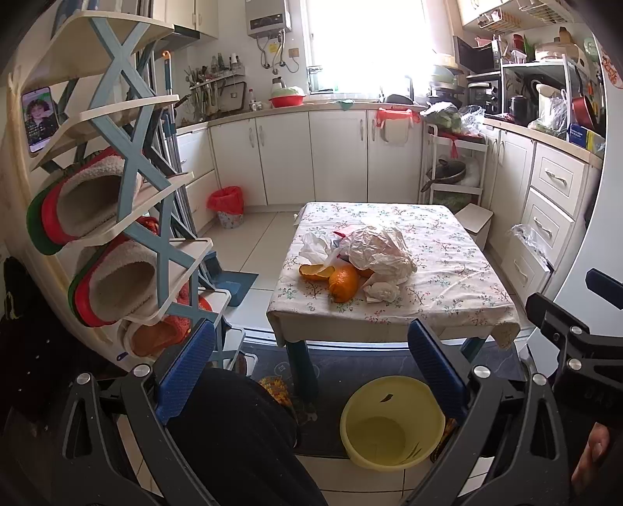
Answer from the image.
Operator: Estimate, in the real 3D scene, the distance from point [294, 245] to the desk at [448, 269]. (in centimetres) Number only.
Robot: 38.0
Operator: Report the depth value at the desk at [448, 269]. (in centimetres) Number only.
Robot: 47.9
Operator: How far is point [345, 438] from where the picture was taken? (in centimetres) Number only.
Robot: 35.1
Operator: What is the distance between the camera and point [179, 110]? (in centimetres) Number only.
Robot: 171.3
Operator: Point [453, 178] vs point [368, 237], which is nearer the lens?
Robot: point [368, 237]
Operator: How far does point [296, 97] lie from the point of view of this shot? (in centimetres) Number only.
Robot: 142.3
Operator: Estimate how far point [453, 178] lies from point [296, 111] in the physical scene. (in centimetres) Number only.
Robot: 105.9
